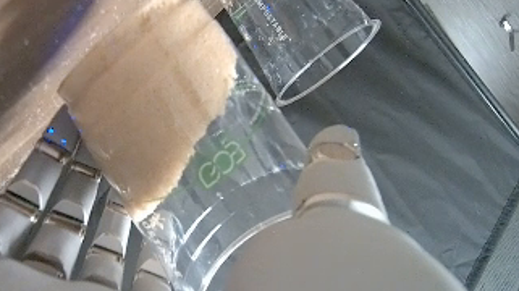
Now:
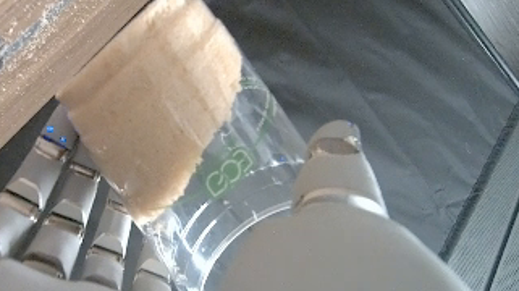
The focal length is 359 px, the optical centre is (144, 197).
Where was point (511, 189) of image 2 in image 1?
out of view
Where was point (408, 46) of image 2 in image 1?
[416, 107]
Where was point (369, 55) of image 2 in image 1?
[378, 116]
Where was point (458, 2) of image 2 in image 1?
[466, 65]
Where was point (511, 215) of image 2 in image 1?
out of view
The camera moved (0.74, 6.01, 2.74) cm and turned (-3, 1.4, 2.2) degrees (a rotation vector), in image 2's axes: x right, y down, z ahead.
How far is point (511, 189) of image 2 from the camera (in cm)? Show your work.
Match in image 1: out of view, so can't triangulate
Depth by eye ≈ 171.0 cm
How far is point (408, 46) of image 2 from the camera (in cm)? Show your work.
Match in image 1: (416, 107)
Lens distortion: small, but non-square pixels can throw off triangulation
Depth by eye ≈ 89.3 cm
